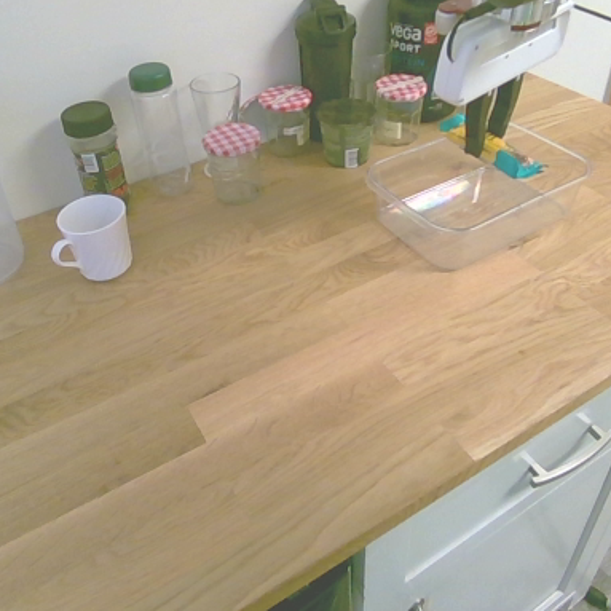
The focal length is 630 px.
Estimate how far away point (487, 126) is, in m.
0.72
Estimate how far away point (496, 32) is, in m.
0.63
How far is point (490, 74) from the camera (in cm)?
65.9
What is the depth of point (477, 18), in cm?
61.9
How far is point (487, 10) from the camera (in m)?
0.62
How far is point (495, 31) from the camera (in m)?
0.63
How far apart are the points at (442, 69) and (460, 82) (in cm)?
2.3
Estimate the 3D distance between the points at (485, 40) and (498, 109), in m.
0.14
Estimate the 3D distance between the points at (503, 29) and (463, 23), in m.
0.06
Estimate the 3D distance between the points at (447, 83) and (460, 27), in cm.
5.6
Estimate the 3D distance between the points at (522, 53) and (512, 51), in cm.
2.2
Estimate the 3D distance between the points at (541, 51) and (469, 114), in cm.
10.3
